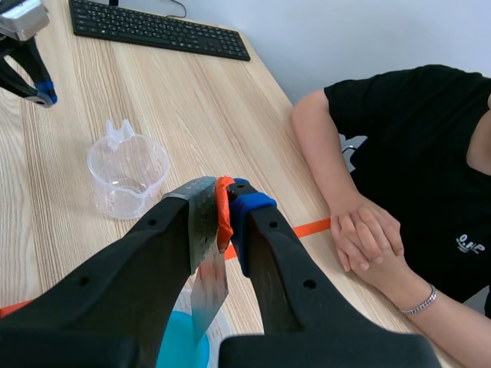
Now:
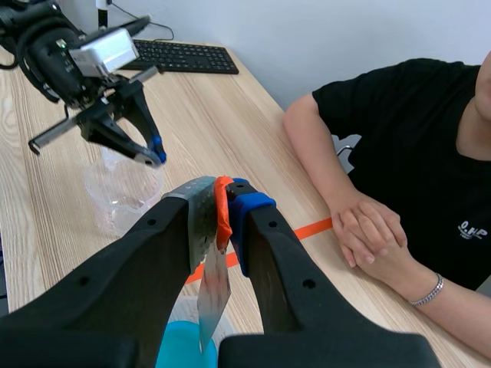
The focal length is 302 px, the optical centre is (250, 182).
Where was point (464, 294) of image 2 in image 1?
[454, 308]
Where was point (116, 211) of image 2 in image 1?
[115, 192]
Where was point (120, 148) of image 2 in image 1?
moved
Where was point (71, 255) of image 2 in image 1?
[66, 234]
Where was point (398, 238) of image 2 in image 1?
[394, 247]
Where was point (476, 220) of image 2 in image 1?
[475, 234]
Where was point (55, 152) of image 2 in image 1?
[56, 124]
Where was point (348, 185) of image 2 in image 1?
[351, 187]
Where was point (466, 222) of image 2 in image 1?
[465, 236]
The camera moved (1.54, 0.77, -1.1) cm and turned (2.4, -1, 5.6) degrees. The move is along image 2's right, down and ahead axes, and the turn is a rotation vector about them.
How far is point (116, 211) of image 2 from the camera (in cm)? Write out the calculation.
Match in image 1: (115, 192)
Lens distortion: small
Without the rotation = (115, 192) rotated by (-2.4, 1, -5.6) degrees = (123, 217)
Parallax in x = 123 - 116 = 7 px, too small to triangulate
Depth ≈ 36.0 cm
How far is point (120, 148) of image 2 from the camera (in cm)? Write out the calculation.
Match in image 1: it moved, so can't triangulate
Depth ≈ 32.2 cm
